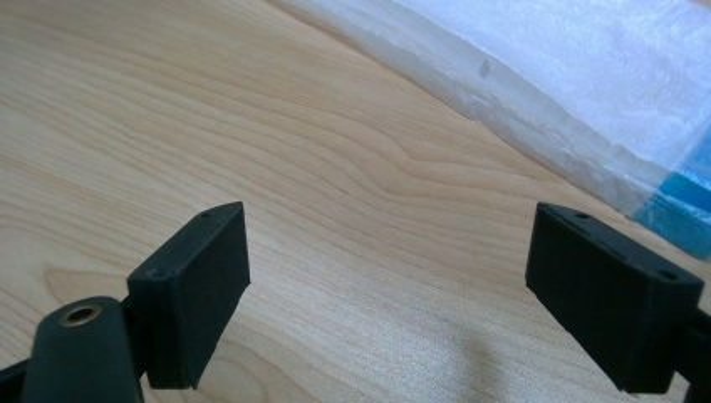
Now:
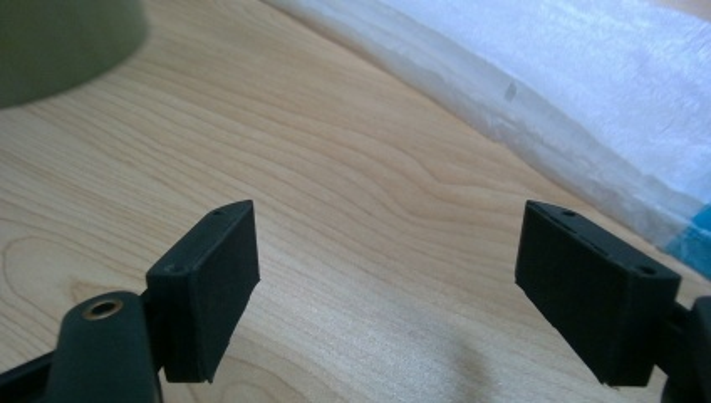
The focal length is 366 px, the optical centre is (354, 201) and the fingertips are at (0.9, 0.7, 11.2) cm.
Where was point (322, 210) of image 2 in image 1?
[298, 190]
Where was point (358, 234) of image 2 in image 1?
[333, 212]
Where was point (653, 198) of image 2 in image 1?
[621, 168]
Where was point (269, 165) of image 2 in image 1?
[244, 148]
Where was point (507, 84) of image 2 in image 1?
[481, 61]
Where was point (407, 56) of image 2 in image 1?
[383, 36]
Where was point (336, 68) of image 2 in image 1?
[312, 50]
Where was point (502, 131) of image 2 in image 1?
[477, 108]
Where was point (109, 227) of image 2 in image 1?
[83, 213]
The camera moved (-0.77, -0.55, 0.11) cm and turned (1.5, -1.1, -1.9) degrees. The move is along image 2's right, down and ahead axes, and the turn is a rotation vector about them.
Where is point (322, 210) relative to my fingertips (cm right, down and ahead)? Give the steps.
Match in image 1: (298, 190)
Lens distortion: small
With the camera's turn undone = (298, 190) rotated by (-1.5, 1.1, 1.9) degrees = (305, 198)
Disparity in x = 305 - 322 = -17 px
Pixels from centre = 305 - 354 = -49 px
Depth = (focal length · move right - pixels from centre · move ahead) / disparity = (366 · (-0.77) - (-49) · 0.11) / (-17) = (-281.82 - (-5.39)) / (-17) = -276.43 / (-17) = 16.3 cm
Right of the camera = (x - centre x) · depth / focal length = (322 - 354) · 16.3 / 366 = -1.4 cm
Down from the camera = (y - centre y) · depth / focal length = (210 - 201) · 16.3 / 366 = 0.4 cm
Offset = (right, down, depth) - fingertips = (-1.4, 0.4, 16.3) - (0.9, 0.7, 11.2) = (-2.3, -0.3, 5.1) cm
Would the fingertips close on that exact spot? no
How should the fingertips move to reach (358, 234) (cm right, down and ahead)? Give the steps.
Match in image 1: (333, 212)
Lens distortion: small
With the camera's turn undone = (333, 212) rotated by (-1.5, 1.1, 1.9) degrees = (340, 221)
Disparity in x = 340 - 358 = -18 px
Pixels from centre = 340 - 354 = -14 px
Depth = (focal length · move right - pixels from centre · move ahead) / disparity = (366 · (-0.77) - (-14) · 0.11) / (-18) = (-281.82 - (-1.54)) / (-18) = -280.28 / (-18) = 15.6 cm
Right of the camera = (x - centre x) · depth / focal length = (358 - 354) · 15.6 / 366 = 0.2 cm
Down from the camera = (y - centre y) · depth / focal length = (234 - 201) · 15.6 / 366 = 1.4 cm
Offset = (right, down, depth) - fingertips = (0.2, 1.4, 15.6) - (0.9, 0.7, 11.2) = (-0.7, 0.7, 4.4) cm
Would the fingertips close on that exact spot? no
